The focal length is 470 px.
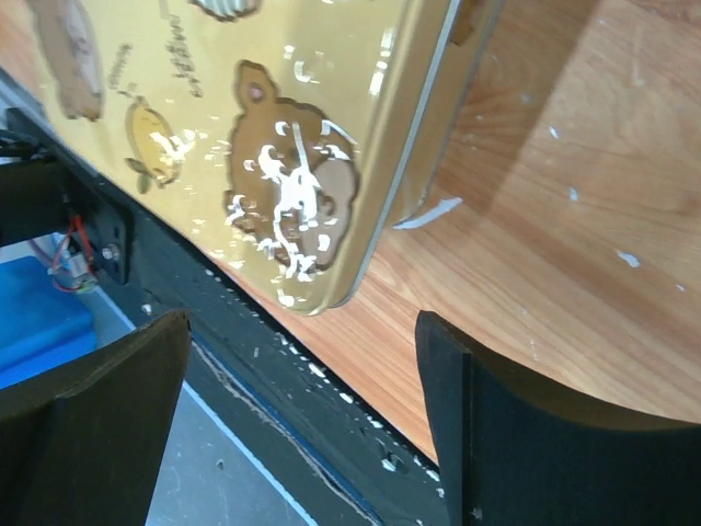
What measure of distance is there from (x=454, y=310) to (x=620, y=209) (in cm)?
7.3

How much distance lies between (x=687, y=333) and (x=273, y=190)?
135 mm

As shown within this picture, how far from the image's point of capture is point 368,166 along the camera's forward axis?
12.4 cm

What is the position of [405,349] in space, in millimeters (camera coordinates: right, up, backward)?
(25, -40, -222)

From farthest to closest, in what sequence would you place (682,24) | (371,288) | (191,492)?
(191,492) → (371,288) → (682,24)

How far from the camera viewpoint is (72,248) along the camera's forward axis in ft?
1.387

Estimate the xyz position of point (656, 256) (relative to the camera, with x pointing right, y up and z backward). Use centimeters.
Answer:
(9.2, 0.2, -14.8)

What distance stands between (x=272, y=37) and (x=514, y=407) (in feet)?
0.351

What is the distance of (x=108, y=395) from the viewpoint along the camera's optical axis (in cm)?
9.0

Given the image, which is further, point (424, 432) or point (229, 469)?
point (229, 469)

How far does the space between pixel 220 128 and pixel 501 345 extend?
0.133 m

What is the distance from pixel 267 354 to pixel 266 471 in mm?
107

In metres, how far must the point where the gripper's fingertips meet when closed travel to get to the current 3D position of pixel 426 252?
0.071

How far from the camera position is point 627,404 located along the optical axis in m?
0.169

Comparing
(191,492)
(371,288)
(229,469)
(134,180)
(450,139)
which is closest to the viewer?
(450,139)

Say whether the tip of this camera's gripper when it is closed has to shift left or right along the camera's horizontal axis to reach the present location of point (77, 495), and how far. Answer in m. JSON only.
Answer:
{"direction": "left", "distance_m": 0.032}

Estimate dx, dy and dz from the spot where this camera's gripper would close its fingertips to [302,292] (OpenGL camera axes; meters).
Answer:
(0.000, 0.009, -0.008)

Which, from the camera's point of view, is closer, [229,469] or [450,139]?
[450,139]

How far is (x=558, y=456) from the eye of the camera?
63 mm

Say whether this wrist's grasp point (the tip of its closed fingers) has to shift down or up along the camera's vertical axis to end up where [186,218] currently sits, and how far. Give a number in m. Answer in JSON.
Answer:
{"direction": "up", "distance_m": 0.036}

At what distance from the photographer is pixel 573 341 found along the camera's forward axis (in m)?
0.172

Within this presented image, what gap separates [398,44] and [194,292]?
255 mm

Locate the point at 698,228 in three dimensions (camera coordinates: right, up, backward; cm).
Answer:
(9.9, 1.0, -14.0)

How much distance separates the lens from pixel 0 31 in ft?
1.229

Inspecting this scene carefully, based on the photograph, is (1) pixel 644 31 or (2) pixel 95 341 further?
(2) pixel 95 341

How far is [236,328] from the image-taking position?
305 millimetres

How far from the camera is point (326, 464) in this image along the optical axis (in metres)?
0.291
